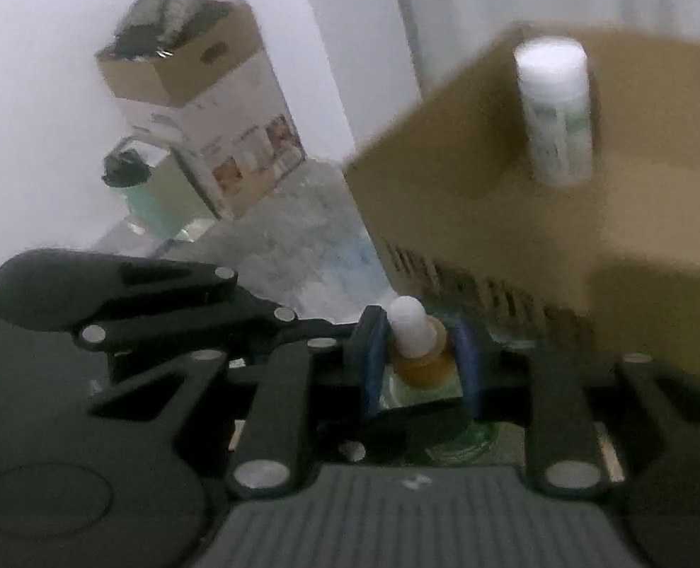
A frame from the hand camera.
If I'm looking through this camera, how far away is the surface at x=674, y=172? In m, please. Round it. Answer: 0.36 m.
If I'm looking through this camera, how far away is the surface at x=3, y=177? In m, please. Round it. Answer: 1.23 m.
If I'm looking through this camera, how far away is the surface at x=622, y=3? In m, please. Round it. Answer: 0.87 m.
If I'm looking through this camera, how far away is the surface at x=296, y=371? In m, please. Round it. Answer: 0.09 m.
If I'm looking through this camera, how far away is the surface at x=100, y=216? In m, please. Round it. Answer: 1.49 m.
If I'm looking through this camera, how far away is the surface at x=475, y=140? In m, please. Round it. Answer: 0.38 m.
Need depth of the surface at x=398, y=248 from the camera. In m, please. Round it. Answer: 0.32 m.
